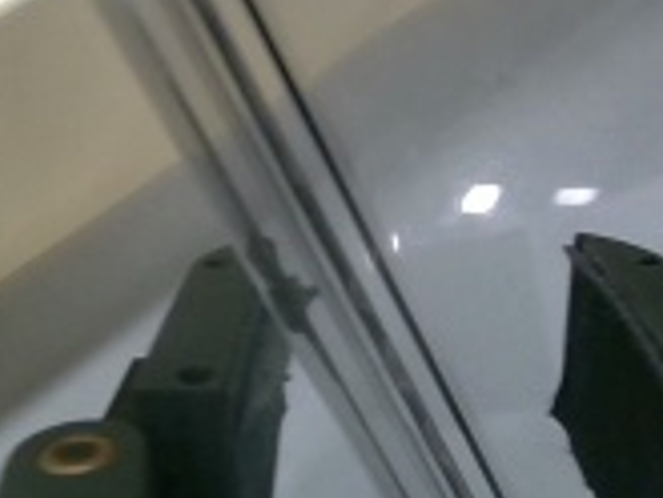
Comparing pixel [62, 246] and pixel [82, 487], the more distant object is pixel [62, 246].
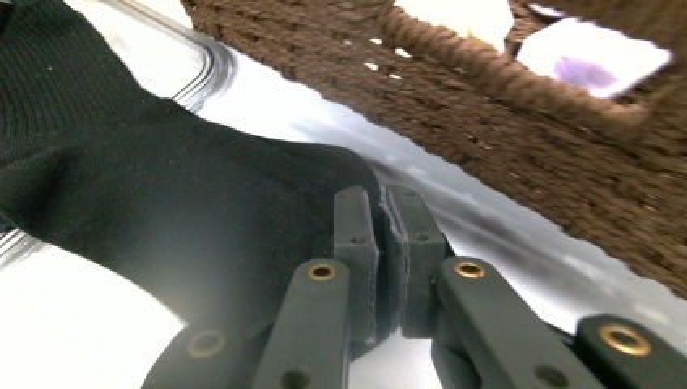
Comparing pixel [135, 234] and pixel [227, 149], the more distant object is pixel [227, 149].
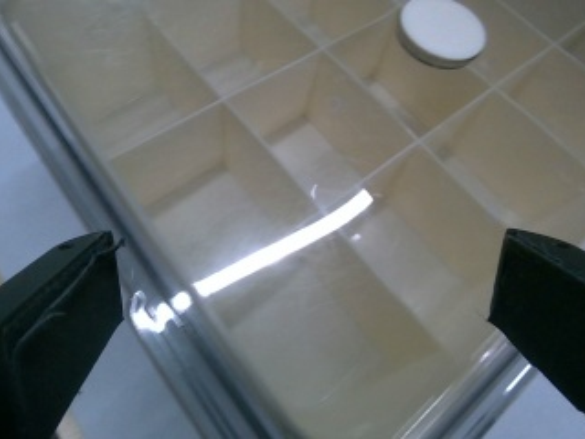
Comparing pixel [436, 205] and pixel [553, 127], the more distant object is pixel [553, 127].
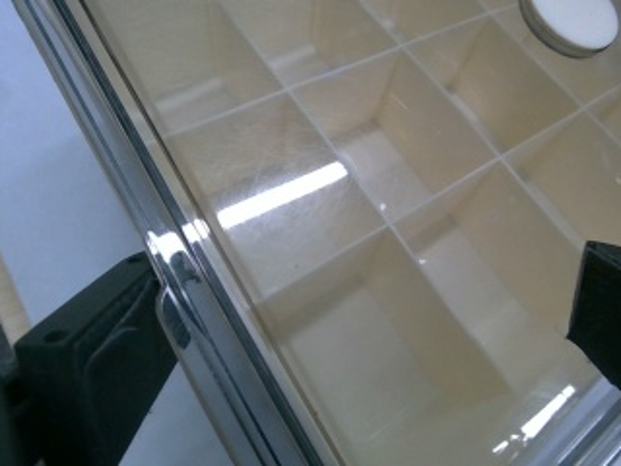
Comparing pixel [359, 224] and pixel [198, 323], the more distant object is pixel [359, 224].
